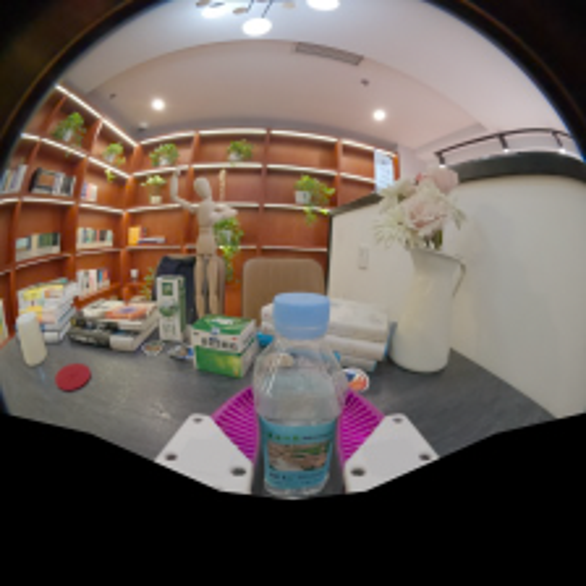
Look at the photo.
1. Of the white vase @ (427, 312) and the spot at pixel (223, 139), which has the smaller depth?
Closer: the white vase @ (427, 312)
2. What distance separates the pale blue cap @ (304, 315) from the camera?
0.099 m from the camera.
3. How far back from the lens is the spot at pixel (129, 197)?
1.899 m, roughly.
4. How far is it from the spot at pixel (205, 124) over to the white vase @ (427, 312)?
Estimated: 2.656 m.
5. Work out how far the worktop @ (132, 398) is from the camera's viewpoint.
The depth is 0.223 m.
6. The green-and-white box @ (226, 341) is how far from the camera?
Looks like 0.312 m.
